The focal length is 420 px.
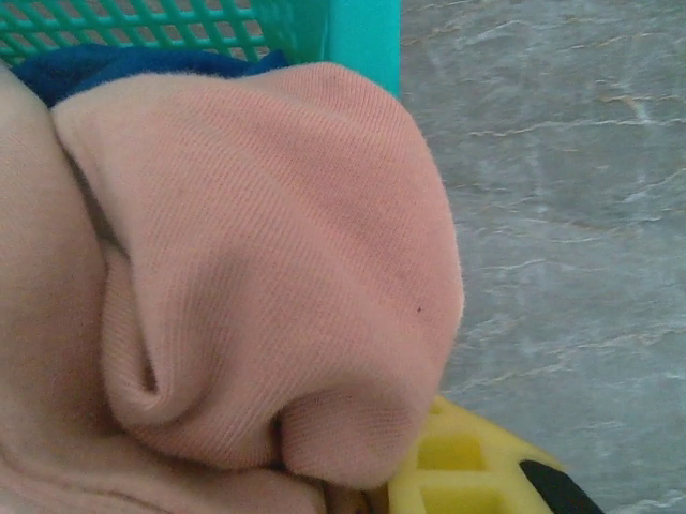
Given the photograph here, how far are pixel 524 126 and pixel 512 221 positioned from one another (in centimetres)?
4.0

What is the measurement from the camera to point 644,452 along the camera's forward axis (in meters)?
0.176

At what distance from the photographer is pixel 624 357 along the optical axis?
0.574 ft

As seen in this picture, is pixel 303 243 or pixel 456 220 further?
pixel 456 220

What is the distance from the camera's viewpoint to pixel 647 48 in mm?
170

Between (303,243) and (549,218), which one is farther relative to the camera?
(549,218)

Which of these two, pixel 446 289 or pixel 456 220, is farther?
pixel 456 220

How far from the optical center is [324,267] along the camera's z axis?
6.0 cm

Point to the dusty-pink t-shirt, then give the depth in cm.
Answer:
[267,269], 5.9 cm

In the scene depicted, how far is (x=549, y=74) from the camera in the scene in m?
0.174

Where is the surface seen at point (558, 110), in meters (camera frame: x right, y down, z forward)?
(0.092, -0.062, 0.175)

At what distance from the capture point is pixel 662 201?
0.171 meters

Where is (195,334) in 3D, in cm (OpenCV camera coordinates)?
(-2.0, 1.1, 6.0)

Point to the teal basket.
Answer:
[364,32]

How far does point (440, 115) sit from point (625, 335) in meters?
0.121

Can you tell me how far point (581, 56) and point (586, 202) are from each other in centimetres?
6.1

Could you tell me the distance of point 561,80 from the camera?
6.85 inches

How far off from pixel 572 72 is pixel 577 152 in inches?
1.31

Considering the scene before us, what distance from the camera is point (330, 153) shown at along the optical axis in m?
0.064
